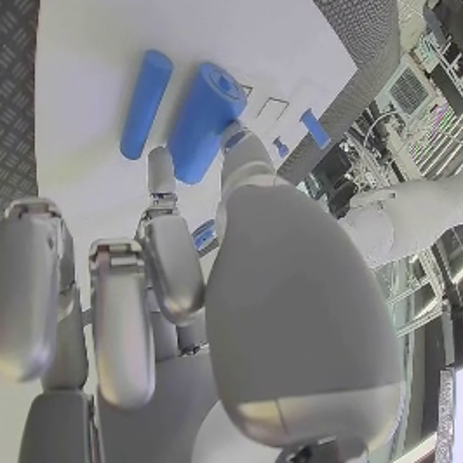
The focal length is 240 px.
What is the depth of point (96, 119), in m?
0.110
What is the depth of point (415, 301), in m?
1.988
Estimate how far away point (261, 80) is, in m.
0.177
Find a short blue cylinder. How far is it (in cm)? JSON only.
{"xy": [155, 70], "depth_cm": 9.6}
